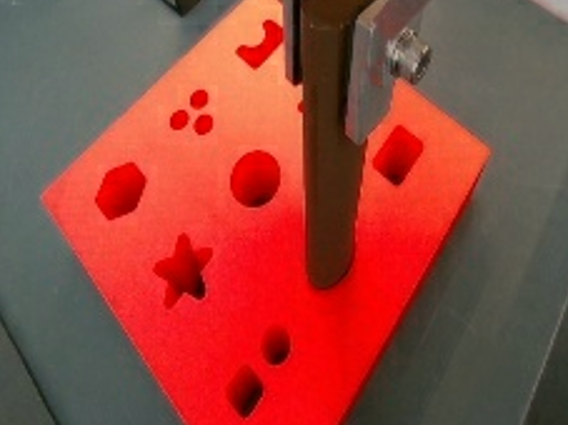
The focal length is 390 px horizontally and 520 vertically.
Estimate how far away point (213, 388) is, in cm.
21.8
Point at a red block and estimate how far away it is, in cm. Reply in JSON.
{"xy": [206, 276], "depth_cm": 24.6}
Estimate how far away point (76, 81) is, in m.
0.39
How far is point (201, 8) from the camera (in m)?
0.43
